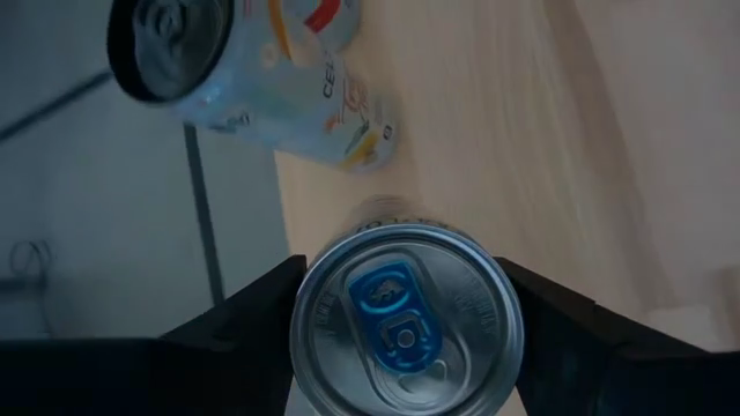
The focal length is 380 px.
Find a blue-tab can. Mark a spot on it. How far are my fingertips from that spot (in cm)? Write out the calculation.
Where the fingertips would meet: pixel (407, 277), depth ≈ 11.0 cm
Blue-tab can: pixel (407, 329), depth ≈ 8.2 cm
Forward = object depth - fingertip depth = 8.2 - 11.0 = -2.8 cm
Right of the fingertips ≈ -0.2 cm
Down from the fingertips ≈ 0.7 cm
Total distance = √(forward² + right² + down²) = √((-2.8)² + (-0.2)² + 0.7²) = 2.9 cm
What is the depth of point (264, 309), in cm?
7.0
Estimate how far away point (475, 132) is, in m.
0.230
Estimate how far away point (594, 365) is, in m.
0.062
